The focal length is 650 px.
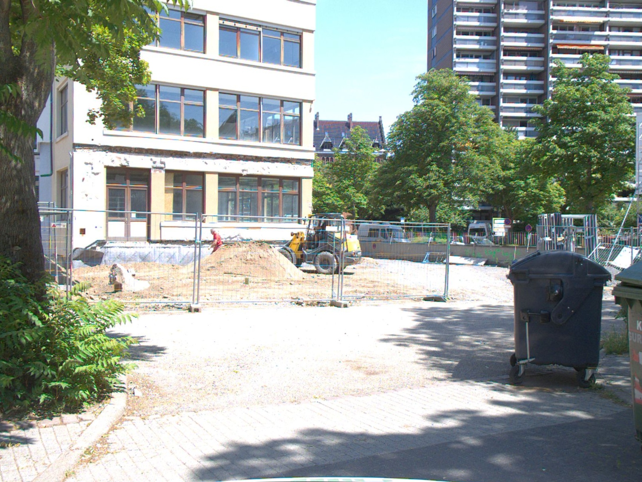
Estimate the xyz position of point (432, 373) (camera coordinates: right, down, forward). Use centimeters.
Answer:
(132, 148, 769)

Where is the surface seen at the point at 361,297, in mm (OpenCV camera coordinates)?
(1072, 1440, 17332)

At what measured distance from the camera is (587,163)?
116 ft

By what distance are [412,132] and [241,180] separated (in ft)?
47.5

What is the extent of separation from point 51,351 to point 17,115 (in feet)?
7.01

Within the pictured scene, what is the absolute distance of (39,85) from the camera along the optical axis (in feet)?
20.6

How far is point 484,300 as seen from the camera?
1757cm

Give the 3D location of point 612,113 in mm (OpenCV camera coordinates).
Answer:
(15509, -6446, 34737)

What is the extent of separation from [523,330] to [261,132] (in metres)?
29.9

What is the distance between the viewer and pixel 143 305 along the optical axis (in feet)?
48.6

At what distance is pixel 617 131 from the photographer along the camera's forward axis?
34.8 m

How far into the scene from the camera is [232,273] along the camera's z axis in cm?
2428

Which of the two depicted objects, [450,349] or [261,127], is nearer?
[450,349]

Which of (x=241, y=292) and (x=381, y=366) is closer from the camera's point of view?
(x=381, y=366)

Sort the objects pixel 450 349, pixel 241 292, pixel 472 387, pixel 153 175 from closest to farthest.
pixel 472 387, pixel 450 349, pixel 241 292, pixel 153 175

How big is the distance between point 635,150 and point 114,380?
2914 centimetres

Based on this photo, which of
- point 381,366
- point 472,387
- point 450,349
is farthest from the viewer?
point 450,349

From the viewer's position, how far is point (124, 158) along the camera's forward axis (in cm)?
3184

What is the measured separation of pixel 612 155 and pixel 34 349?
35104 millimetres

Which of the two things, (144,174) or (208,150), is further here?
(144,174)

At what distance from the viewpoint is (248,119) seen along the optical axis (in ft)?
138

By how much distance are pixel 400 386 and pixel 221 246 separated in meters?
22.3

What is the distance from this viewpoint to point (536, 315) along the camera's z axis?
7261 mm
